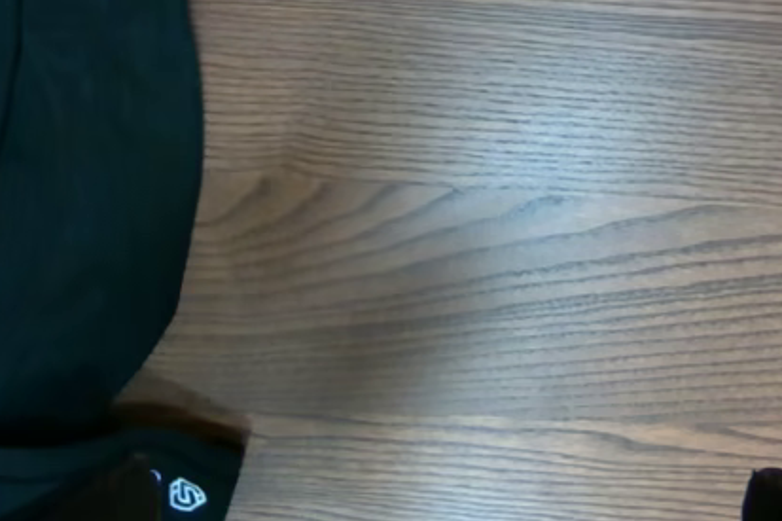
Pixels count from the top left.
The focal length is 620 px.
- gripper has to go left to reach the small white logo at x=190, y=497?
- Yes
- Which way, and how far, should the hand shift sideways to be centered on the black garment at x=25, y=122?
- Left by 20.0 centimeters
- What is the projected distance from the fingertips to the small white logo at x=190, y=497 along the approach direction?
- ~15.7 centimeters
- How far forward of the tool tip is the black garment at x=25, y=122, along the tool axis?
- ~21.5 centimeters
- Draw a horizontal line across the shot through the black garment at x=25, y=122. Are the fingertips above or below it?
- Below
